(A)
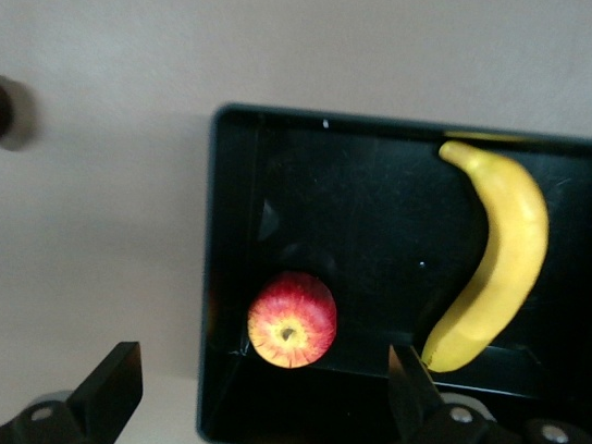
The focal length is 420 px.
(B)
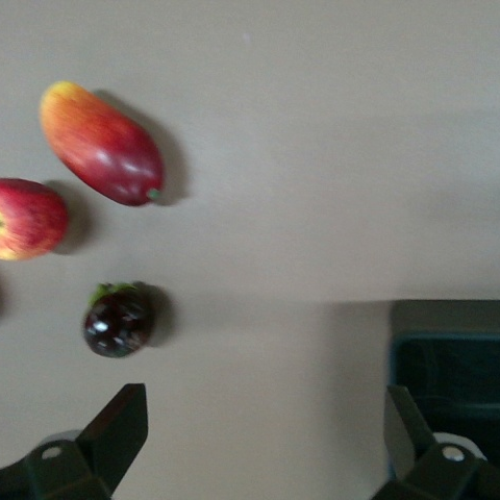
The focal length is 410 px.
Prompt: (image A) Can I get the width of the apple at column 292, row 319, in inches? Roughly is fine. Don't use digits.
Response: three inches

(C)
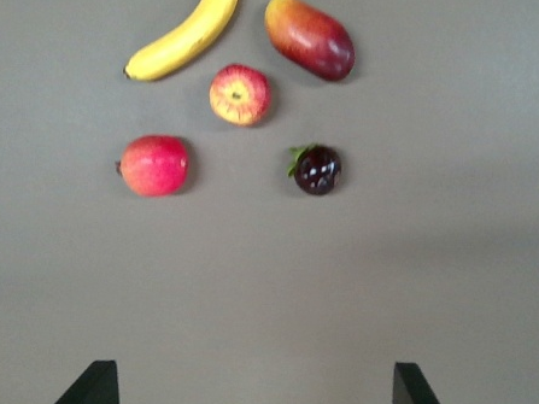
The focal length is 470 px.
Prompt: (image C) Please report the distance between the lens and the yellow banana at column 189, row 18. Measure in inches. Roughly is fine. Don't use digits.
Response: twenty-two inches

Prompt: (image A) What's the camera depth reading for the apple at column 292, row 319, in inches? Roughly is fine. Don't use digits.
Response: twelve inches

